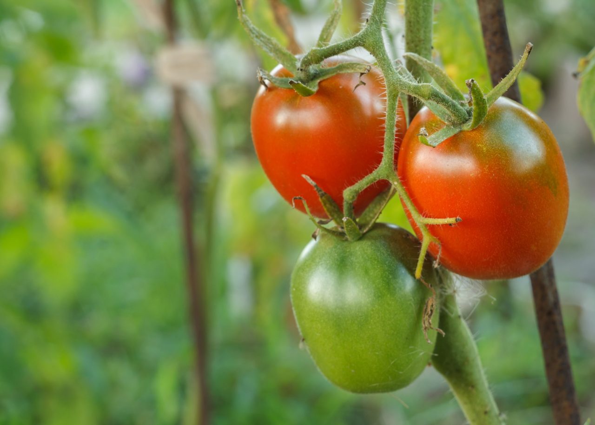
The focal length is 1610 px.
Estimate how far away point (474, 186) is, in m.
0.514
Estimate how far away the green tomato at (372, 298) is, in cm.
53.6
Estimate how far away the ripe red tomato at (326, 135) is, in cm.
54.5
